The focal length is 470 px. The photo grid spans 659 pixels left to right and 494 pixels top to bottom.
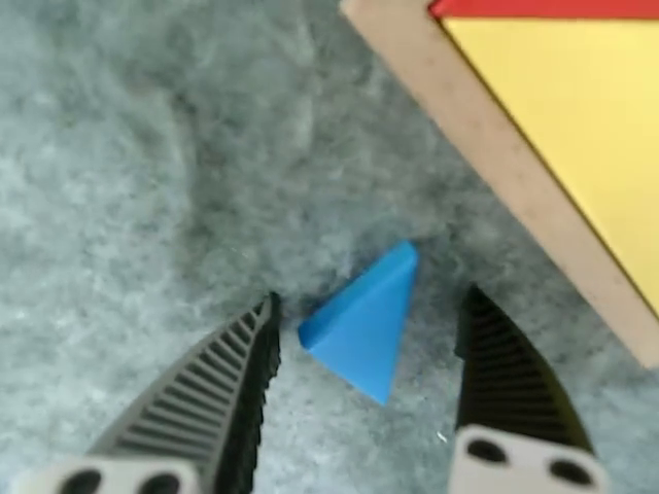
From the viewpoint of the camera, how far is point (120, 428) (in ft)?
0.273

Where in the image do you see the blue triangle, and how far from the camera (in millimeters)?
(365,329), 116 millimeters

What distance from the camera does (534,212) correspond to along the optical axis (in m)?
0.104

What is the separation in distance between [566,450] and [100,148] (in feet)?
0.331

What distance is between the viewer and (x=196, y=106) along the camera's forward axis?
9.2 cm

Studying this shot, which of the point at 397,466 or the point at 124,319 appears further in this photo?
the point at 397,466

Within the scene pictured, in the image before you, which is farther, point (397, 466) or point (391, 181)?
point (397, 466)

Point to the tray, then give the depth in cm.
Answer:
[498, 153], 9.5 cm

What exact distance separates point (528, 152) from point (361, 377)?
7.0 centimetres

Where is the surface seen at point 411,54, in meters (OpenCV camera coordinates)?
(0.016, -0.034, 0.083)

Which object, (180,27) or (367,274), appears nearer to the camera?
(180,27)

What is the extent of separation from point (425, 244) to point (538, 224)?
0.082 ft

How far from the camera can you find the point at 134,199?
0.102 meters

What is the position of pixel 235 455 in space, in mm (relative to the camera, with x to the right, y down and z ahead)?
(-15, 38, 84)

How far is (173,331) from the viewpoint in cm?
12.4

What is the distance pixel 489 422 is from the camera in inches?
3.22

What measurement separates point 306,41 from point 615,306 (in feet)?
0.334

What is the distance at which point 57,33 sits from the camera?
0.277ft

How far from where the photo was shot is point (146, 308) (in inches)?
4.67
